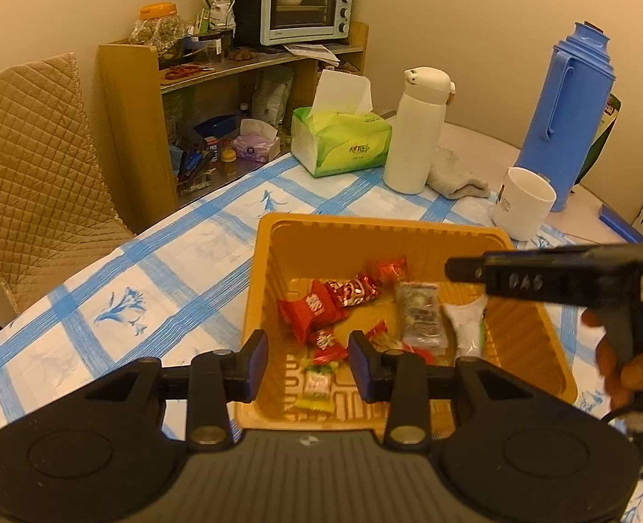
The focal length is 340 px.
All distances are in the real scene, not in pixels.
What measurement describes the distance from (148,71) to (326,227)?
2.123 ft

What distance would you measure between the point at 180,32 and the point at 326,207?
78.7 cm

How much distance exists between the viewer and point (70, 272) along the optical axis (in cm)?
72.9

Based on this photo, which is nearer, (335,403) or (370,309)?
(335,403)

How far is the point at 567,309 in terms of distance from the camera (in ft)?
1.20

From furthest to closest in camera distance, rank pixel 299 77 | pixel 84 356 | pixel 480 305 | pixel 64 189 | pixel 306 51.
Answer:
pixel 299 77 > pixel 306 51 > pixel 64 189 > pixel 480 305 > pixel 84 356

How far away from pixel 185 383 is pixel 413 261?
307 millimetres

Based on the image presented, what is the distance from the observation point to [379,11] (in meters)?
1.04

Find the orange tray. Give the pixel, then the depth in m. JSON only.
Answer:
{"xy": [266, 258], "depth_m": 0.292}

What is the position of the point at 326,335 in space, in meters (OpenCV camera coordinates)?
(0.005, 0.065, 0.297)

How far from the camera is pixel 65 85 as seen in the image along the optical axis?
592 mm

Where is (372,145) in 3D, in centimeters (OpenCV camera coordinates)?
(8.0, -17.9, 50.3)

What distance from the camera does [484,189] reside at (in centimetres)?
51.4

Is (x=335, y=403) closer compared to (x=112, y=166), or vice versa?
(x=335, y=403)

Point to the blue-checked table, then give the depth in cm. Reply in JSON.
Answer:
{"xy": [157, 285], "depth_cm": 33.4}

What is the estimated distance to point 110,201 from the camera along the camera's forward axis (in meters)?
0.85

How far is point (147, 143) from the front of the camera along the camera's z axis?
0.81 meters

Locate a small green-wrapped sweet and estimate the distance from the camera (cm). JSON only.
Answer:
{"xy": [317, 379], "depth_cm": 27.4}

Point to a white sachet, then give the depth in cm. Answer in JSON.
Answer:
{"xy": [468, 331], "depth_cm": 30.5}

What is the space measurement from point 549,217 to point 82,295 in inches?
28.52

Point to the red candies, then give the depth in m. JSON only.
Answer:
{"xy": [312, 308], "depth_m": 0.301}

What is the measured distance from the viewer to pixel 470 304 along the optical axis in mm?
342
